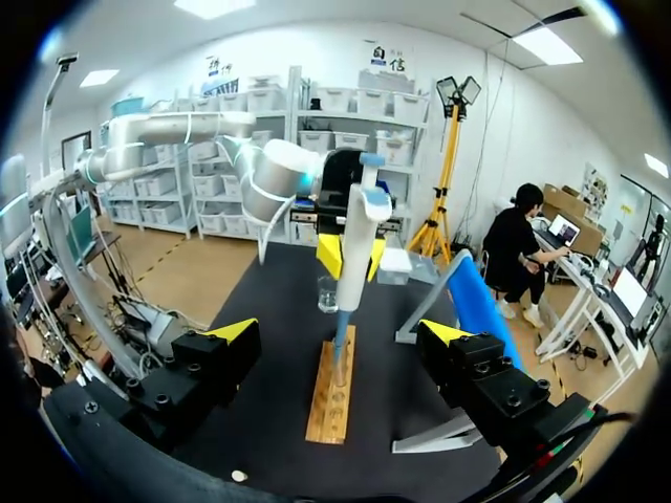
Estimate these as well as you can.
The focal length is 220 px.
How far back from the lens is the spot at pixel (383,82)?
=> 1.8 metres
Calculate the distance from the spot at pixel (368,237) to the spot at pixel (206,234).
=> 2.8 metres
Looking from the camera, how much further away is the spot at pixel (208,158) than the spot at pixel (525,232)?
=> 0.7 metres
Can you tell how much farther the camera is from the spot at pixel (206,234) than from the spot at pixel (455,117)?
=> 1.0 metres
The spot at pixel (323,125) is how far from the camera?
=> 2.0 metres
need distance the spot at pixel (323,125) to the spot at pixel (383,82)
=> 0.8 metres
